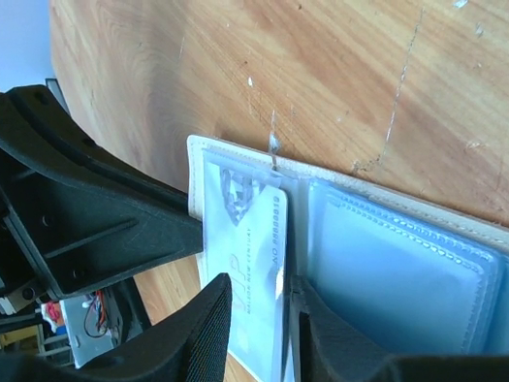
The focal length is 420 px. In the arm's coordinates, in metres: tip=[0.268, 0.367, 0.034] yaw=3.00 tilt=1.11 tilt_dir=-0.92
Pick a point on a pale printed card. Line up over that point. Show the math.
Pale printed card: pixel (254, 252)
Spot straight below the gripper: (279, 280)
Offset right in the picture ≈ -0.015 m
Offset up in the picture ≈ 0.008 m
Picture right, in the arm's axes = (cos(yaw), sin(yaw)) = (cos(3.00), sin(3.00)) = (-0.990, 0.141)
Picture up, in the arm's axes = (-sin(yaw), cos(yaw)) = (-0.141, -0.990)
Move = offset right * picture right + offset up * picture up = -0.015 * (-0.990, 0.141) + 0.008 * (-0.141, -0.990) = (0.014, -0.010) m
Goal = tip + move = (0.268, 0.367) + (0.014, -0.010) = (0.282, 0.357) m
Length of the move = sqrt(0.014^2 + (-0.010)^2) = 0.017 m
Lined up to begin with (within 0.02 m)? 0.017 < 0.02, so yes
